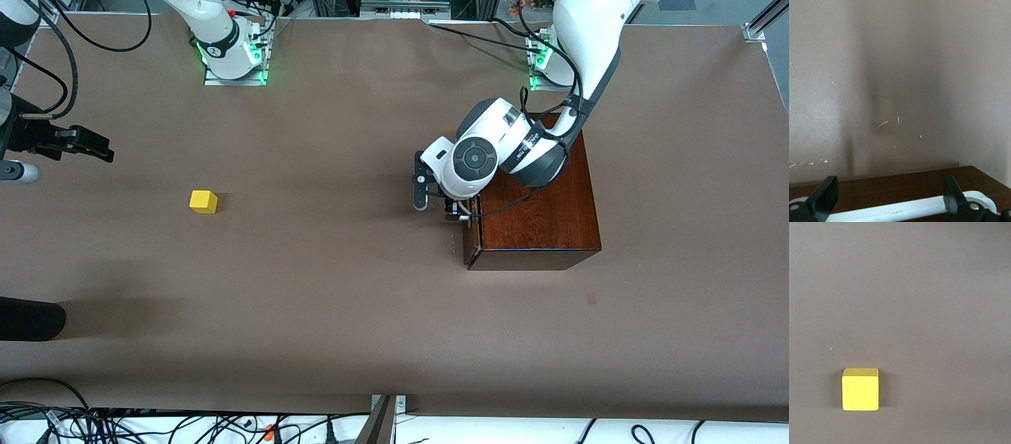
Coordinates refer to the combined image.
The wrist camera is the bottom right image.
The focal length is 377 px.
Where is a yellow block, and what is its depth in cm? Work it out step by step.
Location: (861, 389)
Opposite edges: (841, 389), (879, 389)
Apparent size = 879 - 841 = 38 px
True size ≈ 5.1 cm
Distance from the camera = focal length * true size / apparent size = 377 * 5.1 / 38 = 50.6 cm
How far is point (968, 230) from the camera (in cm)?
50.6
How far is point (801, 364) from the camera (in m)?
0.56
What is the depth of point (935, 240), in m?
0.51
